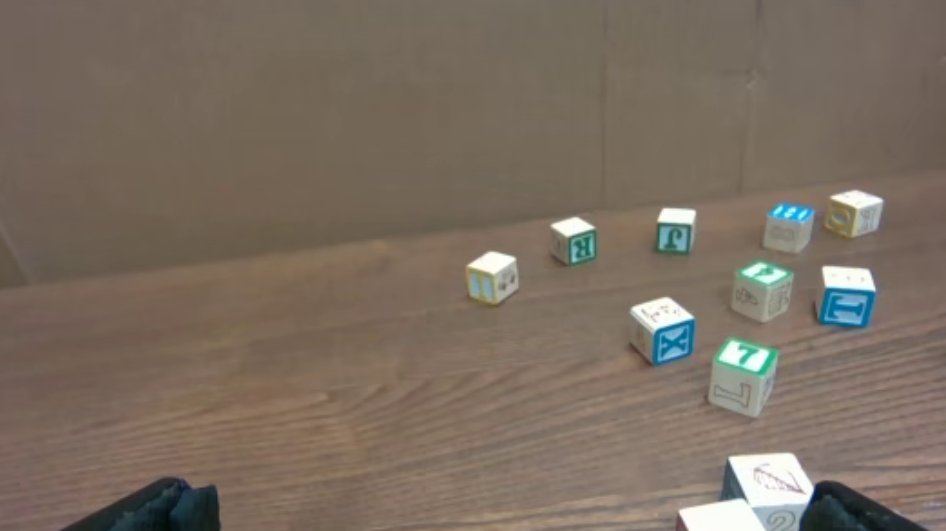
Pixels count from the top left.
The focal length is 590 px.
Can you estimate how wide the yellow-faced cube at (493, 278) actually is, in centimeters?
Approx. 3.9 centimeters
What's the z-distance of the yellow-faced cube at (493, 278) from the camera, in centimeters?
Approx. 46.3 centimeters
